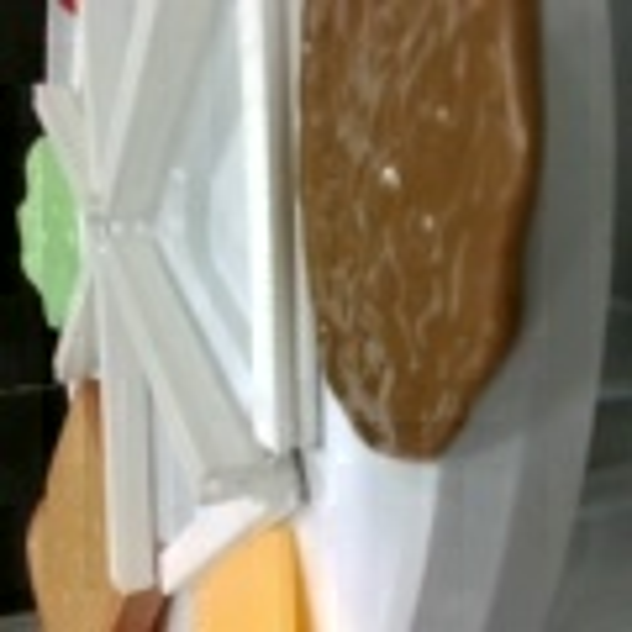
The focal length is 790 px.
Operator: How much distance separates the camera from the surface at (x=476, y=560)? Tell me briefly.
Robot: Approximately 9.3 centimeters.
Operator: The surface at (x=186, y=397): less than 30 centimeters from camera?
Robot: yep
Operator: 5 centimeters — is the surface at (x=560, y=487) closer than that to the camera?
Robot: nope
Operator: Give the depth of the surface at (x=155, y=155) relative to the camera. Tell me briefly.
Robot: Roughly 16.9 centimeters.
Operator: For the surface at (x=350, y=471) and the surface at (x=223, y=603), whose distance to the camera is larger? Answer in a sentence.
Robot: It would be the surface at (x=223, y=603).
Operator: Tell me the distance from the viewpoint to the surface at (x=344, y=271). Tell me briefly.
Robot: About 10.5 centimeters.
Operator: Estimate, in the real 3D scene, the distance from the surface at (x=186, y=397) to the surface at (x=223, y=603). Tell me briefly.
Robot: 5.1 centimeters or so.
